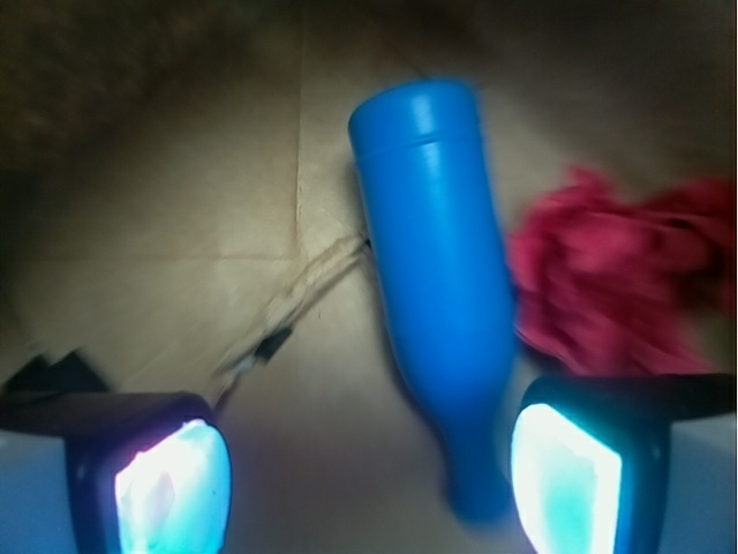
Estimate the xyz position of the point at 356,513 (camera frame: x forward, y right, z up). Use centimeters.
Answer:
(11.0, 0.2, -6.8)

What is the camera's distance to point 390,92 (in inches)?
3.73

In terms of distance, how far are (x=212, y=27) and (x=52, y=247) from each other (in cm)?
9.4

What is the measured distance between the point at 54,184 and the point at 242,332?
0.280 ft

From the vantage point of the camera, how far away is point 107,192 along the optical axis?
4.87 inches

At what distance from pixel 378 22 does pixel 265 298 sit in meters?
0.101

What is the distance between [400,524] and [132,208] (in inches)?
5.12

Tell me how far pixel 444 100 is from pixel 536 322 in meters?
0.062

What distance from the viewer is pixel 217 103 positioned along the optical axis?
0.414ft

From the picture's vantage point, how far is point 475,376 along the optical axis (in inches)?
3.68

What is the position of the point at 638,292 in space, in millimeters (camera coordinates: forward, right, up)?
(87, 69, -2)

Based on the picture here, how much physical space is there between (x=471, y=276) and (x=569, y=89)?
74 millimetres

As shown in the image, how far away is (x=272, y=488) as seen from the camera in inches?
4.40

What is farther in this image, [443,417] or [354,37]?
[354,37]

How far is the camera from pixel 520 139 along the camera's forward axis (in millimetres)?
120

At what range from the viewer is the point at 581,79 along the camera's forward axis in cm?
11.1

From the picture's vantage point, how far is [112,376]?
0.116 metres

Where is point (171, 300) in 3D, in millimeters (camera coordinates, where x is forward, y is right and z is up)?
(119, -57, -6)

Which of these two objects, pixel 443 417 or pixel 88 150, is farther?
pixel 88 150

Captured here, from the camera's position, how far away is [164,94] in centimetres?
12.7
